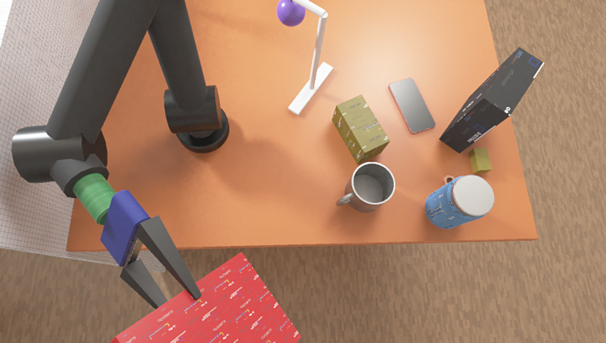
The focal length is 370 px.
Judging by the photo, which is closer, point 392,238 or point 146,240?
point 146,240

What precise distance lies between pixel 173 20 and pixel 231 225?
421 mm

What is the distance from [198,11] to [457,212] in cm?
79.8

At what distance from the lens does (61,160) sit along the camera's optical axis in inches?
21.57

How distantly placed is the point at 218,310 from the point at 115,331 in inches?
43.36

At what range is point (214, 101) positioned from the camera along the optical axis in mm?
716

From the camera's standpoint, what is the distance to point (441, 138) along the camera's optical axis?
2.892ft

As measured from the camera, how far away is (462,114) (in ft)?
2.624

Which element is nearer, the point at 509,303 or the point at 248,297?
the point at 248,297

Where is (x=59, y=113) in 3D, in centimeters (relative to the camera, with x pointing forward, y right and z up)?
(54.0, -35.9, 8.5)

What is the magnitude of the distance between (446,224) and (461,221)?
0.050 m

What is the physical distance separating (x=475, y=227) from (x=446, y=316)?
78.3cm

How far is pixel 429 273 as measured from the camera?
149.4 centimetres

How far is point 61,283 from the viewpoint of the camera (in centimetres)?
138.6

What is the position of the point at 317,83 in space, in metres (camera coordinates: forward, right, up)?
(0.900, 0.036, 0.216)

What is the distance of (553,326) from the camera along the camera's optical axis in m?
1.463

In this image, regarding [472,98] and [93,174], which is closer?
[93,174]

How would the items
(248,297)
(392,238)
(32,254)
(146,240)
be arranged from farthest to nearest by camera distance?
(32,254)
(392,238)
(248,297)
(146,240)

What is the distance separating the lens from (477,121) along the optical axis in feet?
2.482

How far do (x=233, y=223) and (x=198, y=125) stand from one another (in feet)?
0.726

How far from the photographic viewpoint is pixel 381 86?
3.031 ft

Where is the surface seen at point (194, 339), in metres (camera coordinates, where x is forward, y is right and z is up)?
(0.460, -0.137, -0.212)

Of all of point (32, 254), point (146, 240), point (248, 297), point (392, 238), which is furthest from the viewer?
point (32, 254)
